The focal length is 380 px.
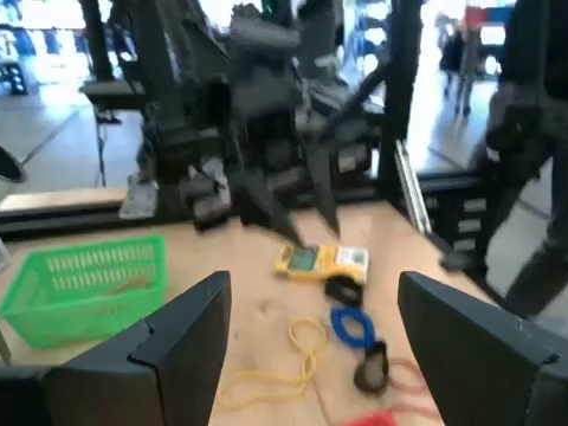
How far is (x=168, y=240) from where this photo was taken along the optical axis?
22.06 inches

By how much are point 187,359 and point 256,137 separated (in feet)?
0.94

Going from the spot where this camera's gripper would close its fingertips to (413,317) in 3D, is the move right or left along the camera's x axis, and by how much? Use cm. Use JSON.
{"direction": "right", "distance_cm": 2.3}

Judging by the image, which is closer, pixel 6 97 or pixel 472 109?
pixel 472 109

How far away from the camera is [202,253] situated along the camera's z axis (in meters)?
0.53

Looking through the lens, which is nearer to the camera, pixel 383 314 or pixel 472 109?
pixel 383 314

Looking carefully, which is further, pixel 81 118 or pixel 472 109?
pixel 81 118

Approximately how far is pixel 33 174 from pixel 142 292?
322.1 cm

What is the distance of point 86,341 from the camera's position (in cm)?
38.5

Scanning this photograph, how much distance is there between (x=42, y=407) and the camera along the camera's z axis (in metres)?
0.04

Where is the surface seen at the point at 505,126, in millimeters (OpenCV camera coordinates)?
(392, -154, 676)

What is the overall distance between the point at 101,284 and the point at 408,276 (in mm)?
444

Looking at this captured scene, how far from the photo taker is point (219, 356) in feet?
0.30

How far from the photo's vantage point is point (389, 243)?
0.55 metres

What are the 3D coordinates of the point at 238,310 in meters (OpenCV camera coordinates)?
(-0.051, 0.110, 0.429)

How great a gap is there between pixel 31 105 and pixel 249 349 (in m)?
5.81

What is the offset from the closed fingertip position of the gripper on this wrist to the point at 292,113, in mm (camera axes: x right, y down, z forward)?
(-2, -106, 223)

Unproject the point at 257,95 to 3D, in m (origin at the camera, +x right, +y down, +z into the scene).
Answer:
(-0.022, -0.098, 0.321)

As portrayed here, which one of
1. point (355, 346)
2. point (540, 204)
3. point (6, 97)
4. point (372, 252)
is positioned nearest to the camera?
point (355, 346)

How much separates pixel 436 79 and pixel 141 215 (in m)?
4.59

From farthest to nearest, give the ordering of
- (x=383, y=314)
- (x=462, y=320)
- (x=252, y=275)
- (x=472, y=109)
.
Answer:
(x=472, y=109)
(x=252, y=275)
(x=383, y=314)
(x=462, y=320)

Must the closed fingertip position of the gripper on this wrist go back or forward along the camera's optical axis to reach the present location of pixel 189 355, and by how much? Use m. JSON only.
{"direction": "back", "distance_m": 0.037}

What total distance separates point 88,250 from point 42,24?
520.2 centimetres

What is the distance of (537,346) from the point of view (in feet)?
0.21

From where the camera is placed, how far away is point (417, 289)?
0.312 ft

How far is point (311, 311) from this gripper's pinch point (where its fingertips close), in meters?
0.33

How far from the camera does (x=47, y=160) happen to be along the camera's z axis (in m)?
3.26
